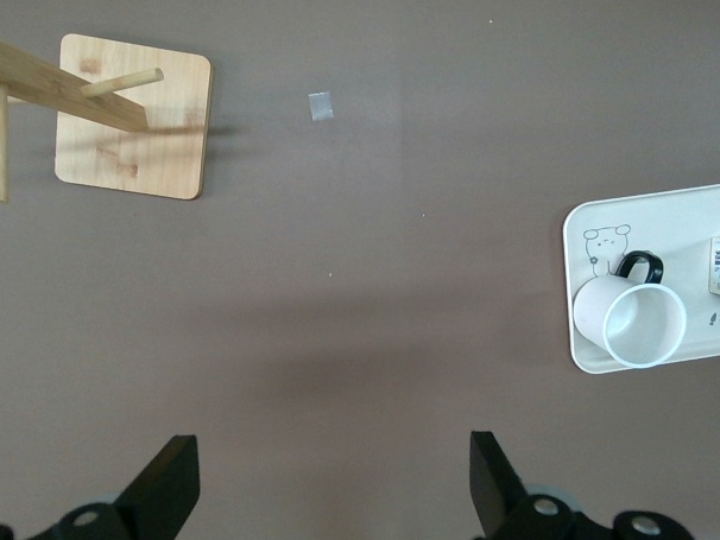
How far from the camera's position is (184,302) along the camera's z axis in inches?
21.76

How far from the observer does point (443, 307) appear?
56.6 cm

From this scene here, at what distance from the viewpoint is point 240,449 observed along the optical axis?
0.582m

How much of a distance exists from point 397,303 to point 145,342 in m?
0.309

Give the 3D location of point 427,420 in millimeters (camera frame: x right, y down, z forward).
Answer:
(86, 193, 586)

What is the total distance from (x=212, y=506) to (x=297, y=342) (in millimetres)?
246

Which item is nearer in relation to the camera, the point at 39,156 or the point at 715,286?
the point at 39,156

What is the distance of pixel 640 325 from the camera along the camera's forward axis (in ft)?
1.849

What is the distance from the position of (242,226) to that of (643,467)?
61.1 cm

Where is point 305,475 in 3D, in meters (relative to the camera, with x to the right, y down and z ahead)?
(-0.069, 0.264, 0.591)

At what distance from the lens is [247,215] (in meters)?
0.541

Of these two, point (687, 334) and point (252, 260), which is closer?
point (252, 260)

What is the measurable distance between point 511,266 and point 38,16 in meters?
0.603

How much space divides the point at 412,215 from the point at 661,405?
41.7 centimetres

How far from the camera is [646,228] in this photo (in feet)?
1.844

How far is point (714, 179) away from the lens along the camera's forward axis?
1.828 ft

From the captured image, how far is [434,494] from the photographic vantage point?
60.2 centimetres

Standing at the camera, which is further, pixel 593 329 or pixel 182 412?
pixel 182 412

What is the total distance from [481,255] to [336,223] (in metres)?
0.180

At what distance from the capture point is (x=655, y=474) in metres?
0.611

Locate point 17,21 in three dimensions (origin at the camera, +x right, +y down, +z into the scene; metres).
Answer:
(-0.372, -0.270, 0.502)
